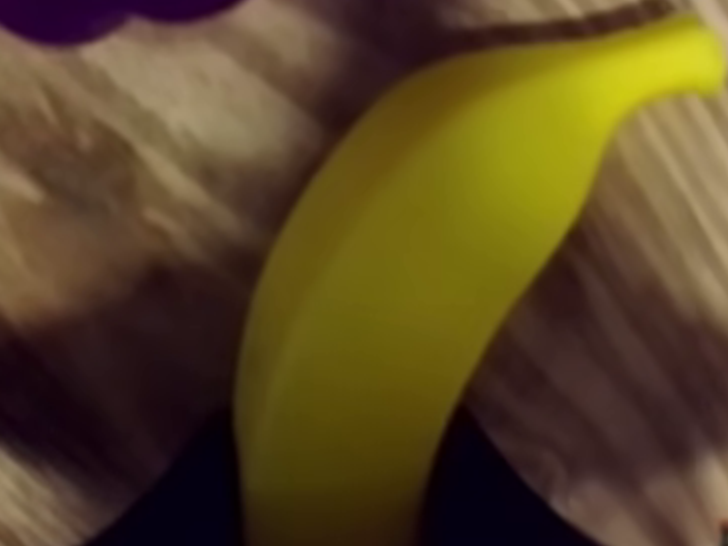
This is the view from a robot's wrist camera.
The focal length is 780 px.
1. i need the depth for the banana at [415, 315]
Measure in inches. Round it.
Estimated at 4in.
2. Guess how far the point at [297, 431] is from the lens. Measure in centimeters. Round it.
Close to 10cm.
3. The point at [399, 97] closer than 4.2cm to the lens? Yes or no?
No
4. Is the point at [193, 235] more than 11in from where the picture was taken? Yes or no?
No
